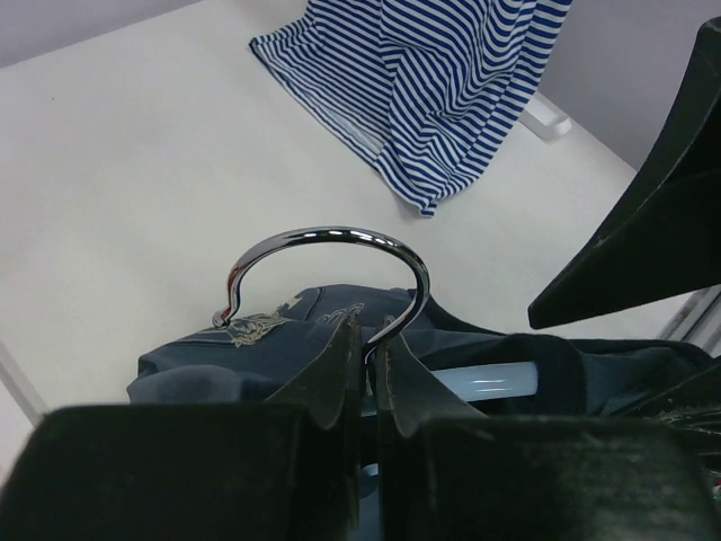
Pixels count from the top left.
Guess how far point (x=86, y=98) is from the lens.
503 mm.
Depth check: which is nearer the camera, point (x=250, y=176) or point (x=179, y=303)?
Point (x=179, y=303).
How far does point (x=561, y=171) lie from the point of view of this shot?
548 mm.
Give me the depth of point (x=482, y=184).
521 mm.
Point (x=19, y=399) — depth?
346 mm.
What's the range from the camera to point (x=670, y=21)?
488 mm.
